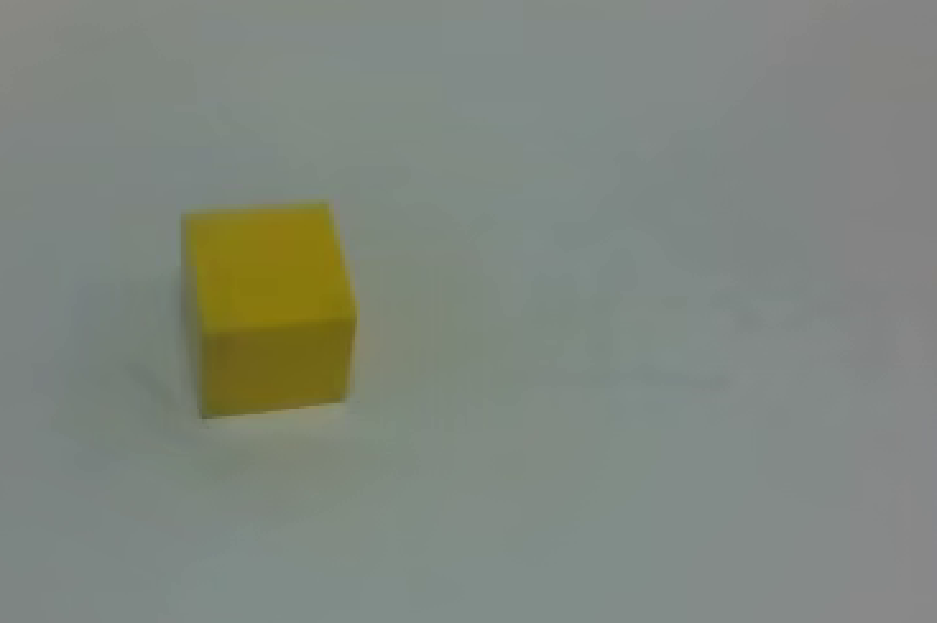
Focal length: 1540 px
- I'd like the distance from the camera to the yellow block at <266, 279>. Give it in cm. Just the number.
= 38.3
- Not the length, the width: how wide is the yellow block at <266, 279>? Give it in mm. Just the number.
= 40
